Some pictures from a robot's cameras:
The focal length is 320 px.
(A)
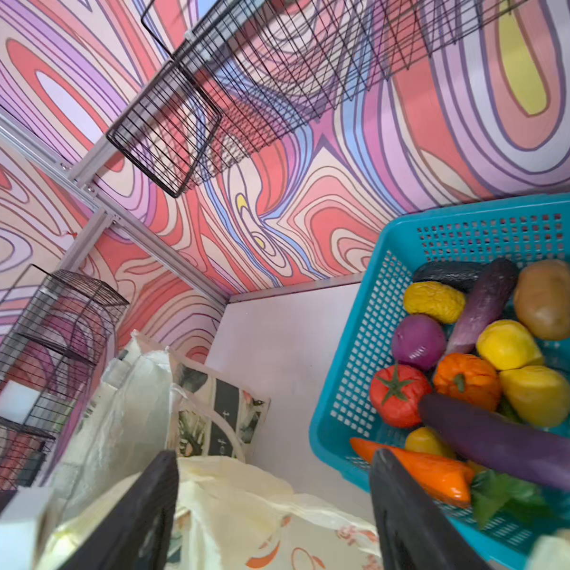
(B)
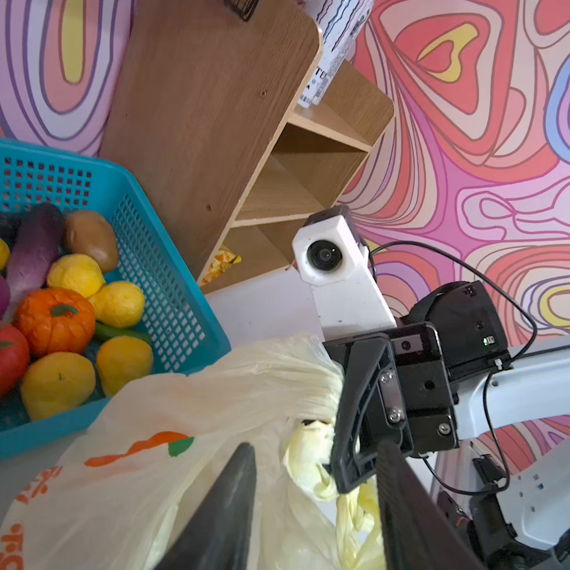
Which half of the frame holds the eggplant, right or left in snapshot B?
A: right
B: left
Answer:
B
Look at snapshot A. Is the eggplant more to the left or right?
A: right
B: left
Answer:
A
